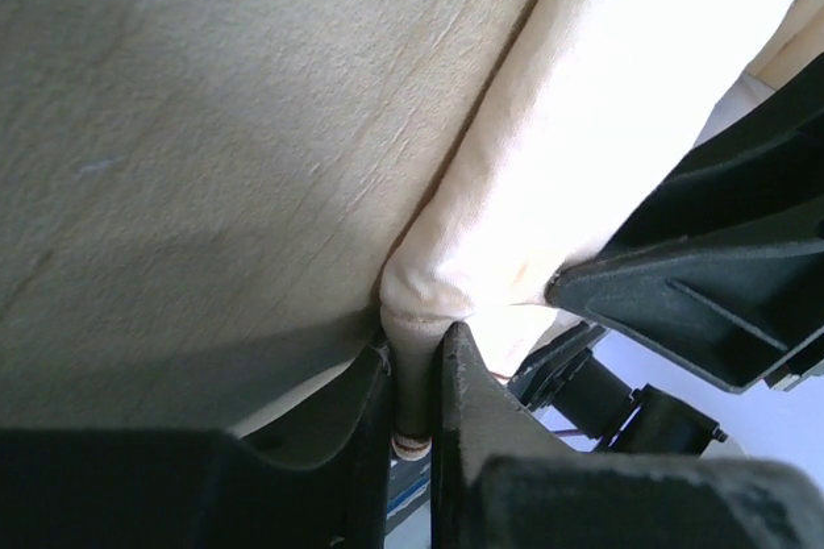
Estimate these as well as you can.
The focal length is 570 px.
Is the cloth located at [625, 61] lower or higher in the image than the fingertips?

In the image, the cloth located at [625, 61] appears higher than the fingertips.

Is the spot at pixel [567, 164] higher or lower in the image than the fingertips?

The spot at pixel [567, 164] is higher in the image.

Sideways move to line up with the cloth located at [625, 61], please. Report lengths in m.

I'd say 0.042 m to the right.

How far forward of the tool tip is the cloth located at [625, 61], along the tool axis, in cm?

About 2.3 cm.

